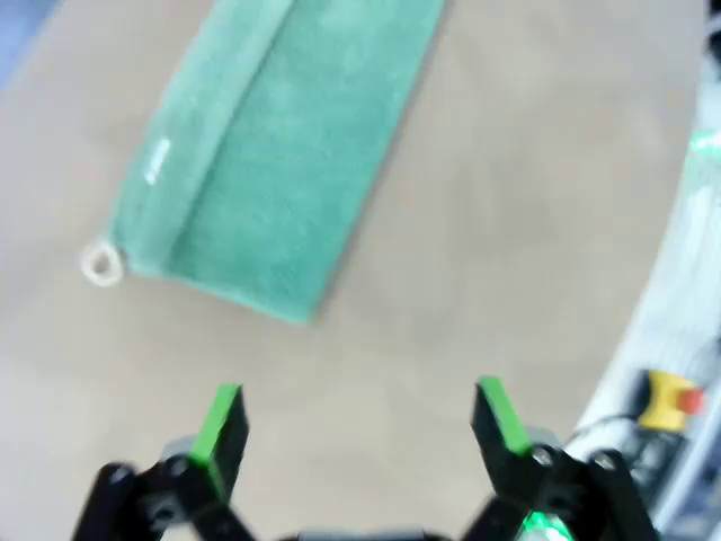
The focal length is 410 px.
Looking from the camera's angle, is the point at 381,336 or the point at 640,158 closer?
the point at 381,336

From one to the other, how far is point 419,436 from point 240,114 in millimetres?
272

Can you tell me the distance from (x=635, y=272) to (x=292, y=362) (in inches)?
12.34

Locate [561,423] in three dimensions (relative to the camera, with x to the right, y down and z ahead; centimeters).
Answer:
(18.0, 12.9, 31.6)

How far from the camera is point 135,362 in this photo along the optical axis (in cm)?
26.3

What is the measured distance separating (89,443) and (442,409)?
0.936 ft

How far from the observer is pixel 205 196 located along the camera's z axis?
0.263m

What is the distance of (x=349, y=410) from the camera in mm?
288

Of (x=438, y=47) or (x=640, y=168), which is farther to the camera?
(x=640, y=168)

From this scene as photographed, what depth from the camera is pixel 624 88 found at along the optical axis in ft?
1.012

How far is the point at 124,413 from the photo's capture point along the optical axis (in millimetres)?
264

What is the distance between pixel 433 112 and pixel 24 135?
0.331 meters

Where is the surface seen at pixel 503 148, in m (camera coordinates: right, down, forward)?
(0.112, -0.100, 0.292)

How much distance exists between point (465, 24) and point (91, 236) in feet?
1.096

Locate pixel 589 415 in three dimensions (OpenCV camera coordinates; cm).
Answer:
(31.8, 18.9, 47.8)

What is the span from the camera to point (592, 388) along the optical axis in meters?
0.318

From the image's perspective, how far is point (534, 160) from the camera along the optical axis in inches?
11.70

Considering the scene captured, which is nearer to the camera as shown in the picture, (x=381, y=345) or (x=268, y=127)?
(x=268, y=127)

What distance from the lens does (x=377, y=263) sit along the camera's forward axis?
0.284m

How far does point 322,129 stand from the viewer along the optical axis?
272mm

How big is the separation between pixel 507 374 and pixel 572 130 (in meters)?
0.214
